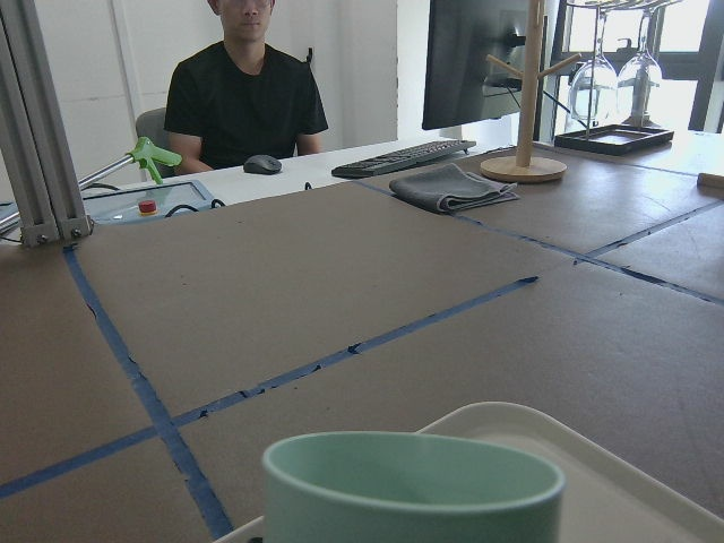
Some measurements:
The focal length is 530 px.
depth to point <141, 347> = 38 cm
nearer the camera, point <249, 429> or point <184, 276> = Point <249, 429>
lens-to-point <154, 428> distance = 30 cm
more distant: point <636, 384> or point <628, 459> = Point <636, 384>
